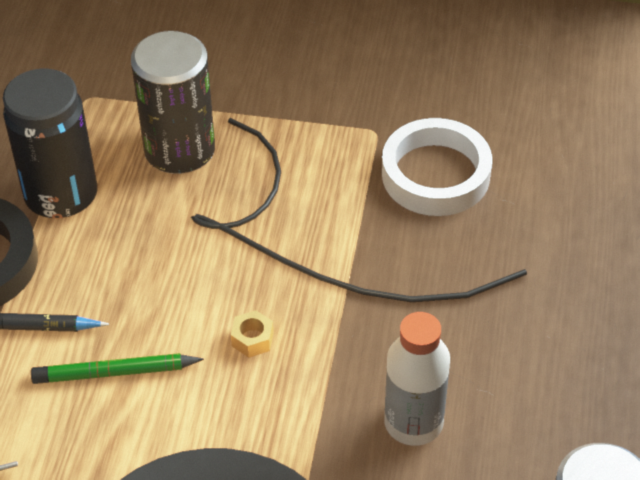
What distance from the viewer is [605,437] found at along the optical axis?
1.167m

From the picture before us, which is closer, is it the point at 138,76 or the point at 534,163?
the point at 138,76

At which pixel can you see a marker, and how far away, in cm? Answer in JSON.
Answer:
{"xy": [47, 322], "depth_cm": 122.6}

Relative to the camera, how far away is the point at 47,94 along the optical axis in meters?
1.233

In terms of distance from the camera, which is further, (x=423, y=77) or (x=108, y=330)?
(x=423, y=77)

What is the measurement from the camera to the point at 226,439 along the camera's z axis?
3.825 ft

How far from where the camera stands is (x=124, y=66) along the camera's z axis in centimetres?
144.5

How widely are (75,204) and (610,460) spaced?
539 mm

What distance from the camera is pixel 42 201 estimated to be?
1292 mm

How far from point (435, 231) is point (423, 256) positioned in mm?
31

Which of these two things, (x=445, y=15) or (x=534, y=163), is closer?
(x=534, y=163)

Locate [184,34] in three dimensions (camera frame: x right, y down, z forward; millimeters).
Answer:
(-119, -180, 1290)

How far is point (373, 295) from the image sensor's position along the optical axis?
1253mm

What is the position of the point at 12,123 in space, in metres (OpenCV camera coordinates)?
(-0.258, -0.098, 1.235)

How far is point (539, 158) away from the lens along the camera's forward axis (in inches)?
53.57

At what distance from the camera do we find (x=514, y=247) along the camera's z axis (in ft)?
4.241

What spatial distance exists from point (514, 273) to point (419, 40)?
31.1 cm

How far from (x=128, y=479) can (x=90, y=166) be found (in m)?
0.307
